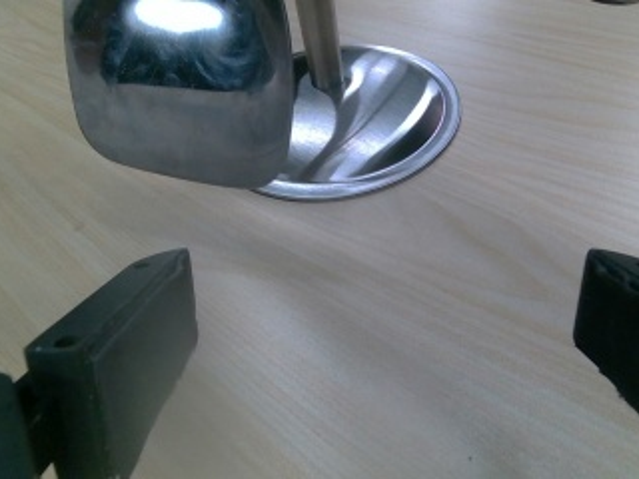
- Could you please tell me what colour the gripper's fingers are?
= The gripper's fingers are black.
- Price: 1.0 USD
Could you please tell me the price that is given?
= 1.0 USD
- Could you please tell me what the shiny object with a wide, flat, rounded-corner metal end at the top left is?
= A metal spatula.
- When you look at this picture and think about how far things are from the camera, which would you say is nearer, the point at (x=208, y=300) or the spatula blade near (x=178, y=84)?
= spatula blade near (x=178, y=84)
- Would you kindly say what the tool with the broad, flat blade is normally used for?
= It is normally used for turning or lifting food while cooking.
